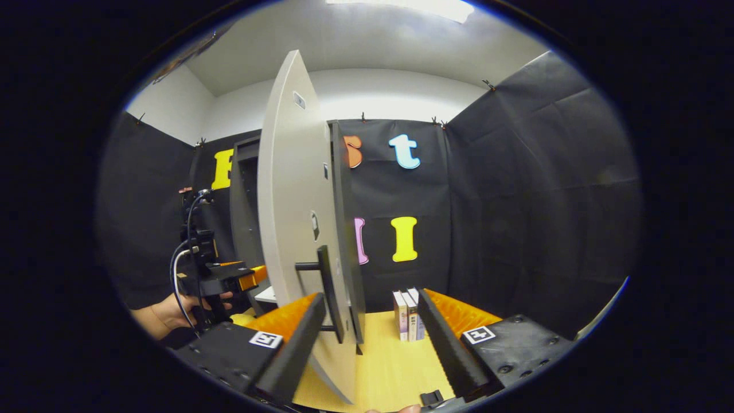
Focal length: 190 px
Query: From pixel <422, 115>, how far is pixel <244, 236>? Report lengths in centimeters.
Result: around 139.1 cm
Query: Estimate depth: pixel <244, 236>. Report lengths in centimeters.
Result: around 50.0 cm
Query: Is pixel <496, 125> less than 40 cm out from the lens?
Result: no
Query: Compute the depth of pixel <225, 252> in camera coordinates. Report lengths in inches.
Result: around 33.1 in
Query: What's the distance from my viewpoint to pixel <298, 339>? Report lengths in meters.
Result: around 0.069 m
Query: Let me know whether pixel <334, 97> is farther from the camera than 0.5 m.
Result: yes
